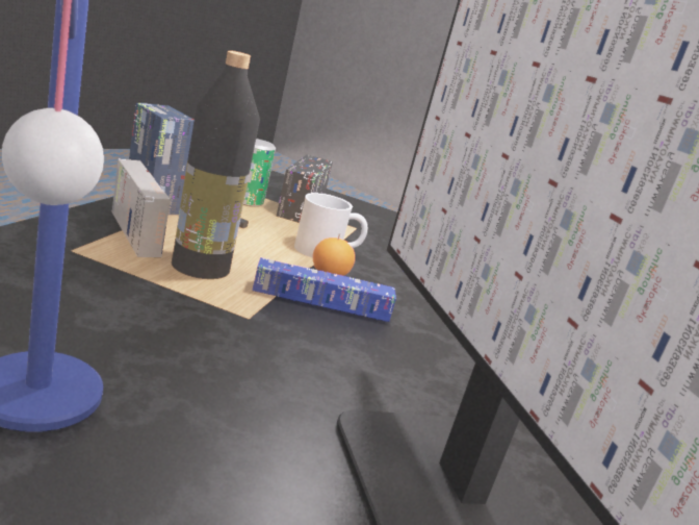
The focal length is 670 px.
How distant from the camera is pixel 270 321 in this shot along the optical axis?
2.888 ft

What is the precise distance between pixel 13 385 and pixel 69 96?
0.901 ft

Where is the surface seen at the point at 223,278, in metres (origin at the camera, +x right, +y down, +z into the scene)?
(-0.184, 0.024, 0.966)

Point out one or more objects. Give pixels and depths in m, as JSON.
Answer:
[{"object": "bottle", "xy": [216, 174], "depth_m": 0.892}, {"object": "box", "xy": [301, 184], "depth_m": 1.262}]

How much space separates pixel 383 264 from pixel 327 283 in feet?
0.858

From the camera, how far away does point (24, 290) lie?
79.2 cm

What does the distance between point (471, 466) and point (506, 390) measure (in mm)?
96

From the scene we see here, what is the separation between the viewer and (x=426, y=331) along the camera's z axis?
97.3 centimetres

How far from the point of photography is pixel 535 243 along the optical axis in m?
0.547

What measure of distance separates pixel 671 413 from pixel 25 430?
50.0 cm

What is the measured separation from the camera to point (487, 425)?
1.959ft

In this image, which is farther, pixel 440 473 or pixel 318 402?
pixel 318 402

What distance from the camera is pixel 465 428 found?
63.0 cm

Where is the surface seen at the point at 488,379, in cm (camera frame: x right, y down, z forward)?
(12.3, 10.4, 60.5)

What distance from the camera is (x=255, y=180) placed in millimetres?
1285

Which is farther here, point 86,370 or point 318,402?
point 318,402

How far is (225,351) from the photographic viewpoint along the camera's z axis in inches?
30.70
